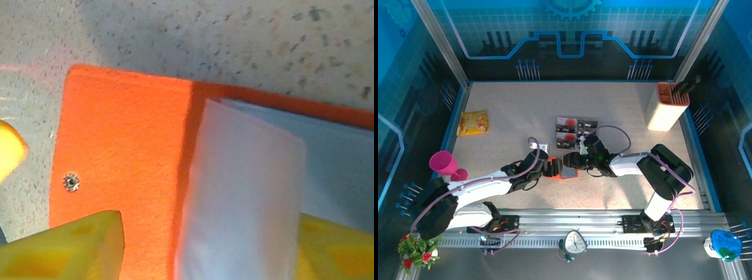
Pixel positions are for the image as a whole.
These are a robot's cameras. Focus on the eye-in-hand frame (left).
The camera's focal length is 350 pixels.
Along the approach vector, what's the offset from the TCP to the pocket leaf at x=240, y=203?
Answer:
13 mm.
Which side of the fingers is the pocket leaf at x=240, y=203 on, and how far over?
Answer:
13 mm to the right.
